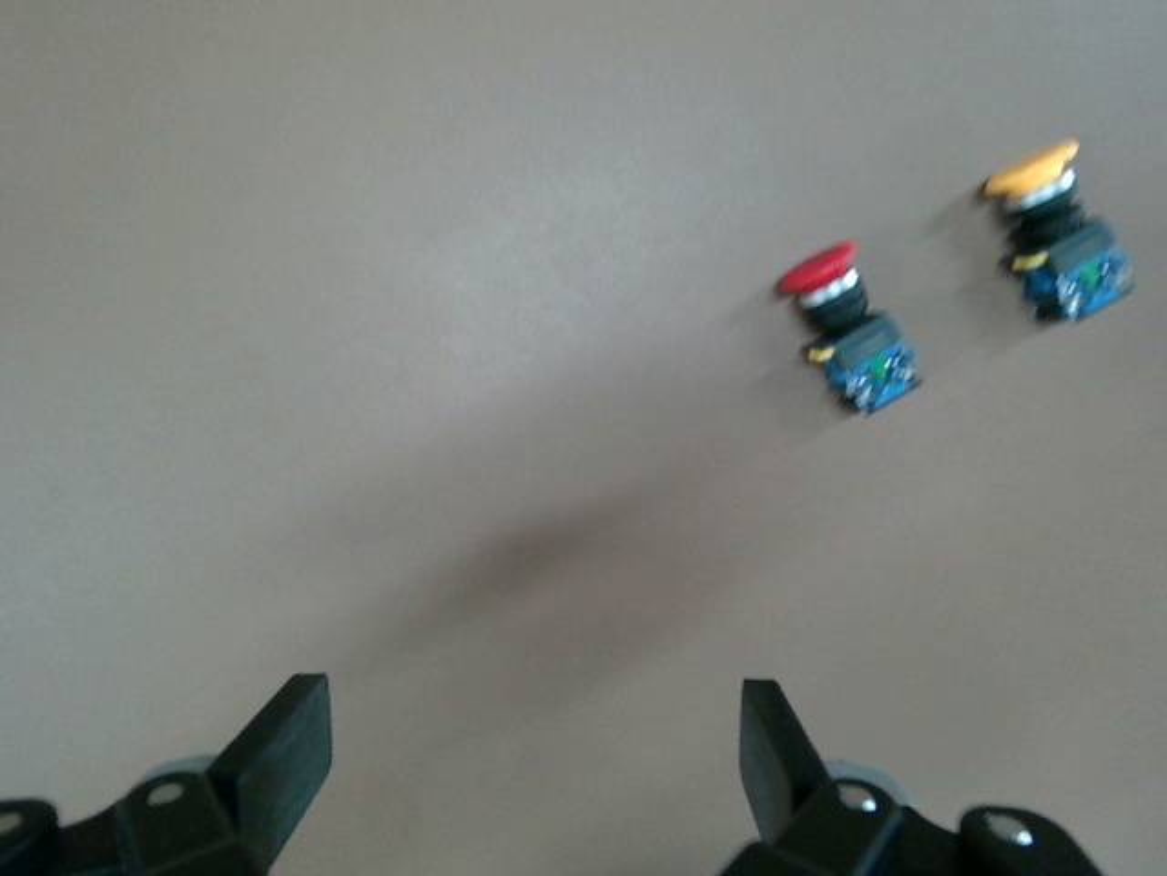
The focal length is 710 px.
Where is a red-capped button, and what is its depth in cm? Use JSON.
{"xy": [825, 265], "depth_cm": 32.9}
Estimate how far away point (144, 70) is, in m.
0.333
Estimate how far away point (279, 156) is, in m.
0.341
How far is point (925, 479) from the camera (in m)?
0.376
